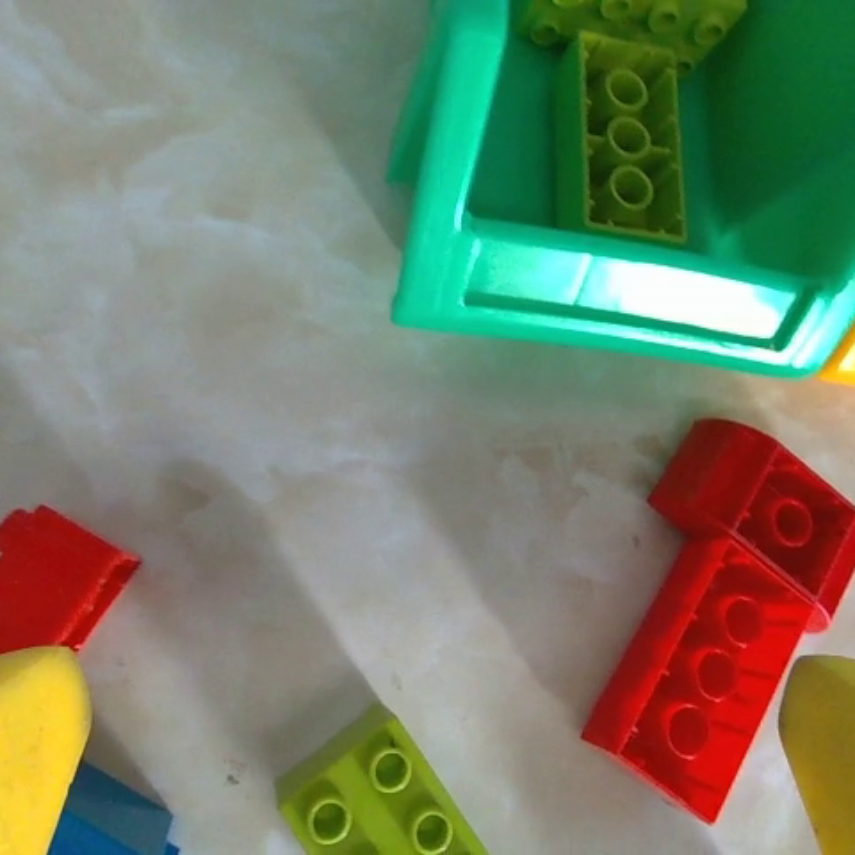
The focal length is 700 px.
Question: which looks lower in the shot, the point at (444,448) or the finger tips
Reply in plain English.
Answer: In the shot, the finger tips appear lower than the point at (444,448).

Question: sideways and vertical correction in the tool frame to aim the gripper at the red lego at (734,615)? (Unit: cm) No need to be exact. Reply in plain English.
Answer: The in-plane displacement from the gripper axis to the red lego at (734,615) amounts to 8 cm right and 5 cm down.

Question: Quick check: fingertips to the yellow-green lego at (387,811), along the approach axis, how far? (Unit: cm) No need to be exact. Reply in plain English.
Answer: Depth-wise, along the approach, the yellow-green lego at (387,811) lies in front of the fingers by 3 cm.

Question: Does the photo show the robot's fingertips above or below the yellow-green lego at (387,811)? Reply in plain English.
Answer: The robot's fingertips appear above the yellow-green lego at (387,811) in the photo.

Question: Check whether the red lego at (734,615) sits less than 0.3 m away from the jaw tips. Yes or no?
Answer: yes

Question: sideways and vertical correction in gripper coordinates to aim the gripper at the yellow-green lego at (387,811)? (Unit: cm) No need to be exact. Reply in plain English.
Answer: To line the gripper up with the yellow-green lego at (387,811) in its own frame, it should move 1 cm left and 7 cm down.

